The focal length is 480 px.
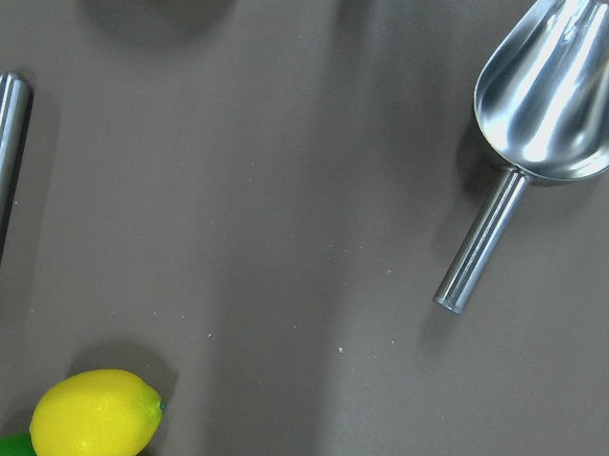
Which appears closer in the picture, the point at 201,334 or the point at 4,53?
the point at 201,334

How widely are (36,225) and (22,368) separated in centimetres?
11.3

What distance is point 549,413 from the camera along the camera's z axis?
1.077ft

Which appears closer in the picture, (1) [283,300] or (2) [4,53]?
(1) [283,300]

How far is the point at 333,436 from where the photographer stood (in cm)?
34.6

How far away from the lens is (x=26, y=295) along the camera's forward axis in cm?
37.8

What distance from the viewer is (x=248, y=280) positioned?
357 millimetres

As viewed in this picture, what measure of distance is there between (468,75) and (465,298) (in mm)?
161

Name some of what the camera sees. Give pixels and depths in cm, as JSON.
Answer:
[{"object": "metal scoop", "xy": [545, 110], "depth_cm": 31.2}]

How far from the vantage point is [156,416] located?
1.079ft

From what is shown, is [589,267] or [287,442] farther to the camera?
[287,442]

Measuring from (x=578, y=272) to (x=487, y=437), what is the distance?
128 millimetres

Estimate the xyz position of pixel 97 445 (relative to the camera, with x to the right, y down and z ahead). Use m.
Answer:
(-0.132, 0.139, 0.308)

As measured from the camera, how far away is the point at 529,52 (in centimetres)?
31.4

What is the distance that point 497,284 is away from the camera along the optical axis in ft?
1.099

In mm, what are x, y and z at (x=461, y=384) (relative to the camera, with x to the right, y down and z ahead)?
(108, 108, 336)

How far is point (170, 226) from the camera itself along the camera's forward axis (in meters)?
0.365

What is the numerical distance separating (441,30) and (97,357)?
1.157 feet
